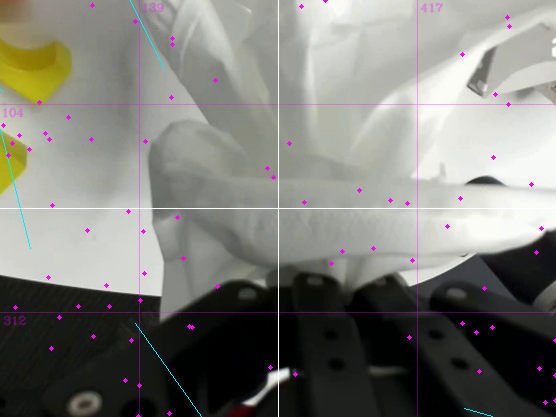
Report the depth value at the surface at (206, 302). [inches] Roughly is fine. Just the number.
5
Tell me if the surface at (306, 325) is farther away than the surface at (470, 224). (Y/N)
N
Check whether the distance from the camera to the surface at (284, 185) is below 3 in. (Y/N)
N
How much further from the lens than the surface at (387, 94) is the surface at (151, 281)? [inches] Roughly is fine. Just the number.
12
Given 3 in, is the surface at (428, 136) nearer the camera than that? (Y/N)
N
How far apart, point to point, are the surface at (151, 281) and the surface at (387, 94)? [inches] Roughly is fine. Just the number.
14
